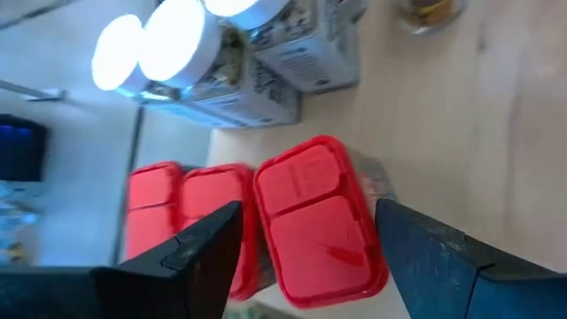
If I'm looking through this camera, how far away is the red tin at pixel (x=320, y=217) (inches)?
Around 4.5 in
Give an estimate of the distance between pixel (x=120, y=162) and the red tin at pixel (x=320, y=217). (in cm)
Around 205.7 cm
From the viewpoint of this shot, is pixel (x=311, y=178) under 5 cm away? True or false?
False
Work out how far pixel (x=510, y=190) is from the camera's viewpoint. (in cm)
Around 18.5 cm
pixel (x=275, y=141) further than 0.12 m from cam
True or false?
True
